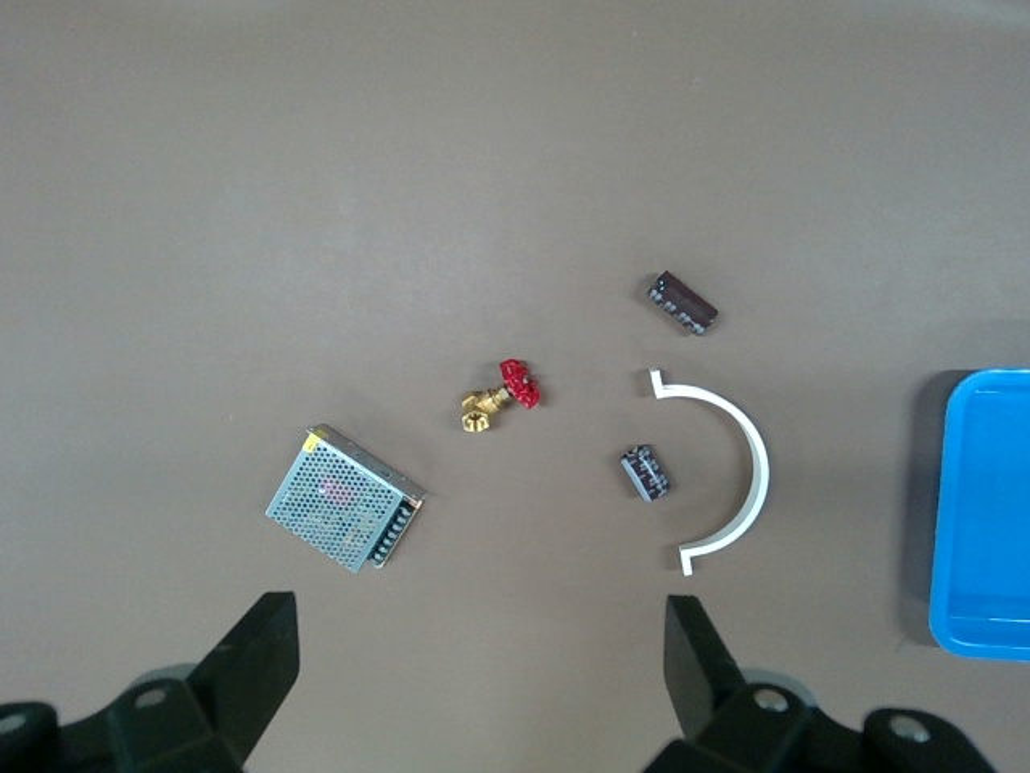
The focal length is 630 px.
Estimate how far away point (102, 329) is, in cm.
64.7
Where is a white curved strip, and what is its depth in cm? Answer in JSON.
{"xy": [731, 532], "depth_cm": 58.2}
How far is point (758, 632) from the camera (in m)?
0.613
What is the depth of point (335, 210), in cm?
60.6
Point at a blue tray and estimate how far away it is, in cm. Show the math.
Pixel: (982, 554)
Endpoints: (980, 372), (980, 656)
Apparent size = 656 - 372 = 284 px
True size ≈ 25.8 cm
Distance = focal length * true size / apparent size = 630 * 25.8 / 284 = 57.2 cm
